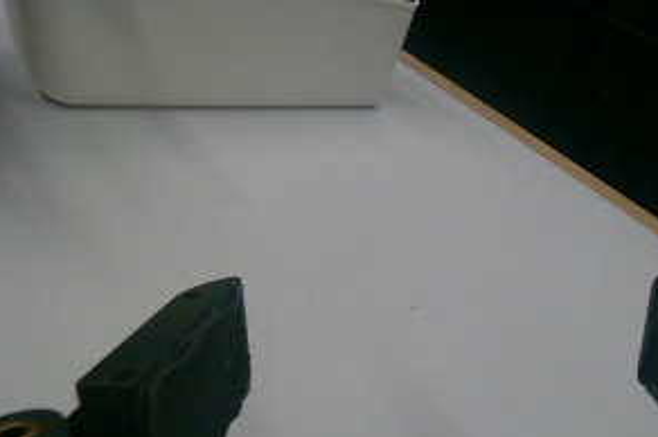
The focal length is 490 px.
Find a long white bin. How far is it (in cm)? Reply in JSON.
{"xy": [251, 52], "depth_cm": 33.9}
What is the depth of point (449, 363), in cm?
23.7
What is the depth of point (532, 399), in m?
0.236
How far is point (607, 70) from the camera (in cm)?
143.6
